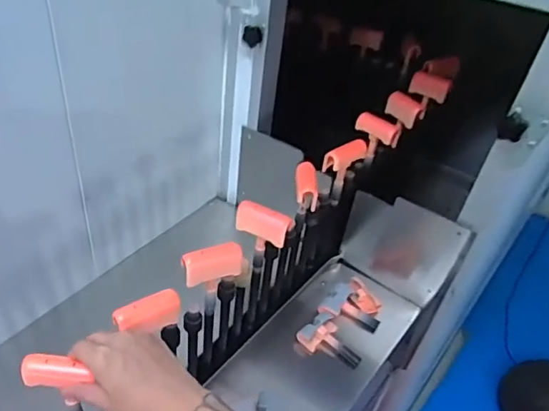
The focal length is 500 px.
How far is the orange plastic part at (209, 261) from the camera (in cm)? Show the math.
Opposite edges: (185, 273), (244, 258)
True span ≈ 7.8 cm
Span in pixels = √((244 − 185)² + (273 − 258)²) = 61 px
Depth = focal length × true span / span in pixels = 500 × 7.8 / 61 = 63.9 cm
